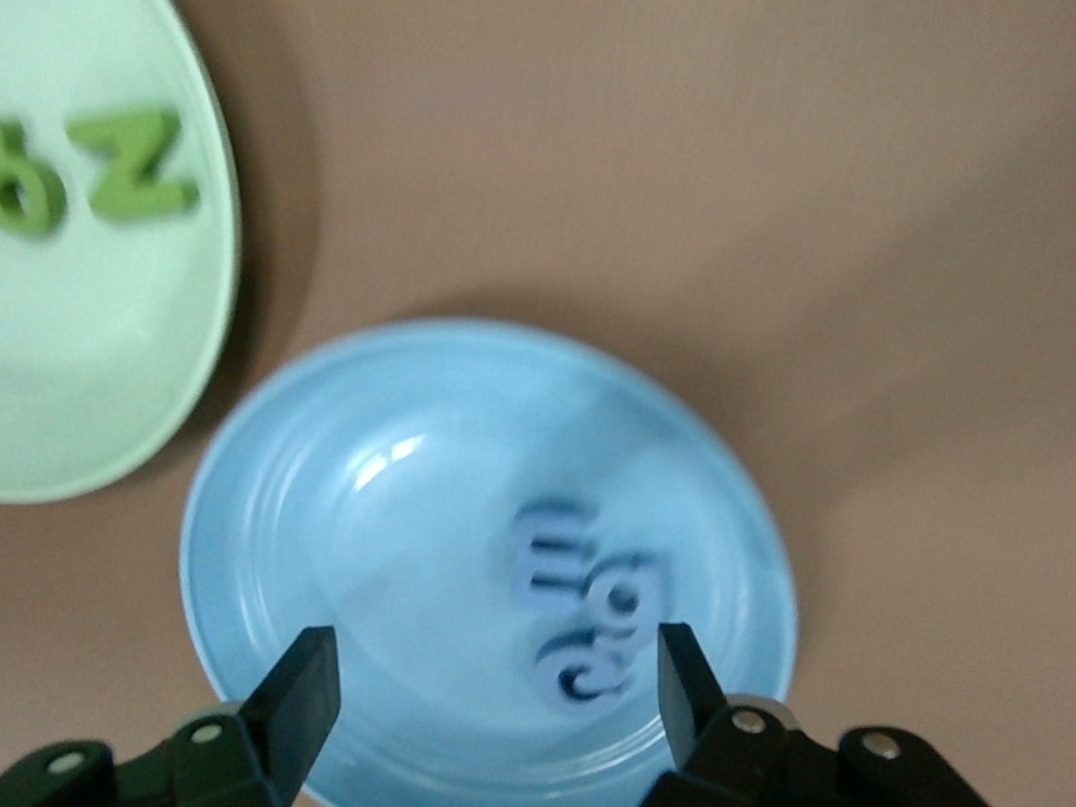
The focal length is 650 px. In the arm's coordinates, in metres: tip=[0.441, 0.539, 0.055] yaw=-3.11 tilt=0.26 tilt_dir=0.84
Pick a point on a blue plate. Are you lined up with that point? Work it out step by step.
Blue plate: pixel (479, 496)
Spot straight below the gripper: (533, 548)
Offset right in the picture ≈ -0.018 m
Offset up in the picture ≈ 0.016 m
Picture right, in the arm's axes = (cos(yaw), sin(yaw)) = (cos(-3.11), sin(-3.11)) = (-1.000, -0.032)
Picture up, in the arm's axes = (-sin(yaw), cos(yaw)) = (0.032, -1.000)
Move = offset right × picture right + offset up × picture up = -0.018 × (-1.000, -0.032) + 0.016 × (0.032, -1.000) = (0.019, -0.015) m
Target = tip + move = (0.441, 0.539) + (0.019, -0.015) = (0.460, 0.524) m
Distance to move = √(0.019² + (-0.015)²) = 0.024 m
Lined up (within 0.02 m)? 0.024 ≥ 0.02, so no
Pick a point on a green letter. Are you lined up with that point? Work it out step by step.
Green letter: pixel (137, 138)
Spot straight below the gripper: (533, 548)
Offset right in the picture ≈ -0.118 m
Offset up in the picture ≈ 0.126 m
Picture right, in the arm's axes = (cos(yaw), sin(yaw)) = (cos(-3.11), sin(-3.11)) = (-1.000, -0.032)
Picture up, in the arm's axes = (-sin(yaw), cos(yaw)) = (0.032, -1.000)
Move = offset right × picture right + offset up × picture up = -0.118 × (-1.000, -0.032) + 0.126 × (0.032, -1.000) = (0.122, -0.122) m
Target = tip + move = (0.441, 0.539) + (0.122, -0.122) = (0.563, 0.417) m
Distance to move = √(0.122² + (-0.122)²) = 0.173 m
Lined up (within 0.02 m)? 0.173 ≥ 0.02, so no
